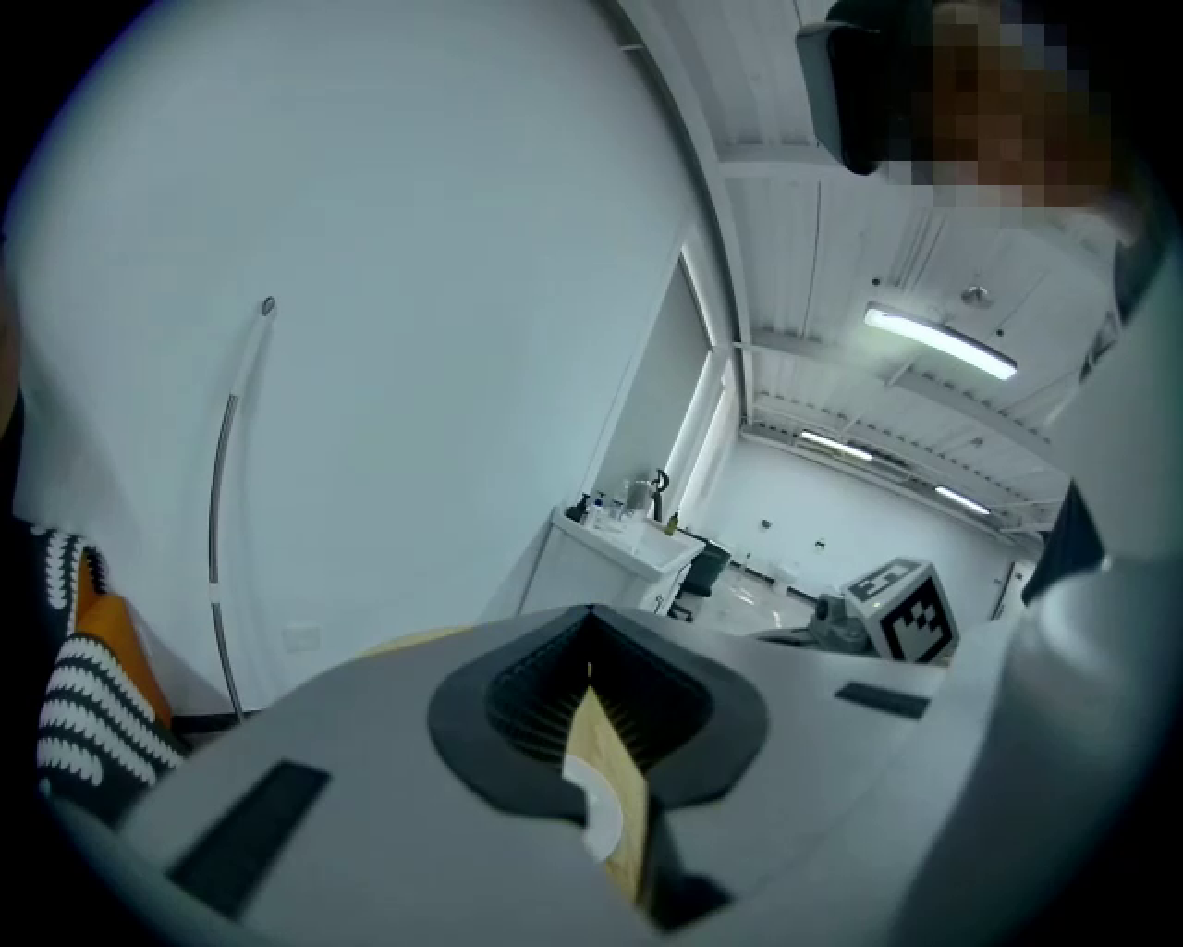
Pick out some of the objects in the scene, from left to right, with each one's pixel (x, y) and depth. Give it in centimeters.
white cabinet: [646, 568]; 91.3 cm
black office chair: [708, 565]; 190.9 cm

